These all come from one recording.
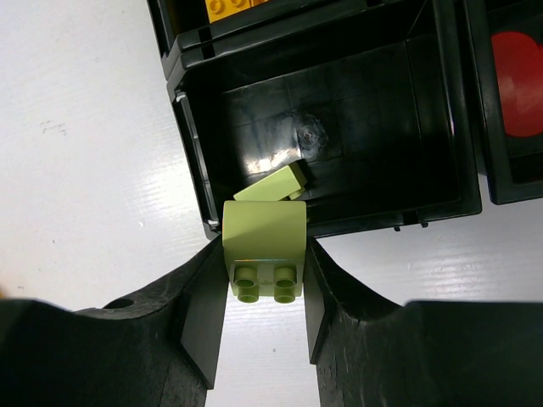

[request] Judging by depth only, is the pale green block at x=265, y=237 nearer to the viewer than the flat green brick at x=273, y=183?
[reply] yes
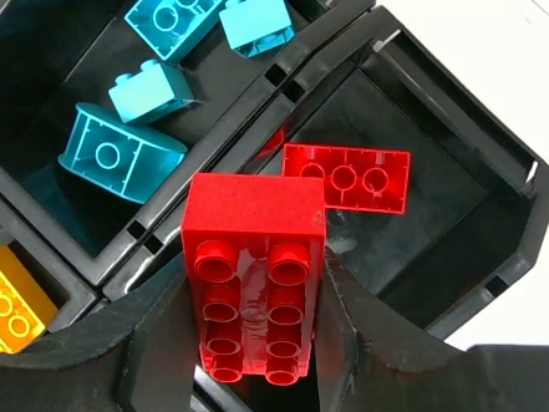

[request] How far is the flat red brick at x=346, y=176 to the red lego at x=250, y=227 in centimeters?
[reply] 14.5
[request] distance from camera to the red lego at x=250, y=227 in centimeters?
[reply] 10.6
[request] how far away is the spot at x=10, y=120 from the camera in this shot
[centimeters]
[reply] 26.3
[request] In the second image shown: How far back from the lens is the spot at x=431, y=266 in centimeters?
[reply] 24.9
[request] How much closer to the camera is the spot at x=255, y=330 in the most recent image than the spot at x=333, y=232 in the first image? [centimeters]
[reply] 5.9
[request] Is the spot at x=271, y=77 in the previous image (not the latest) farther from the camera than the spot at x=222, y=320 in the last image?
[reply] yes
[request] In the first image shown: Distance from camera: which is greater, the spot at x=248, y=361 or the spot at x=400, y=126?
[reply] spot at x=248, y=361
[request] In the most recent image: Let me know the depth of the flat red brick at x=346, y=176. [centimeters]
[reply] 24.3
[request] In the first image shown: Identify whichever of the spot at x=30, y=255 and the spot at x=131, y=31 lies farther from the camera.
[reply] spot at x=30, y=255
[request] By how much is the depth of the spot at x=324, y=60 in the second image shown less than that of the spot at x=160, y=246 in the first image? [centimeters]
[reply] 11.4
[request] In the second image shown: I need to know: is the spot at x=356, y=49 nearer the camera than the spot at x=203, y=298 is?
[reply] no
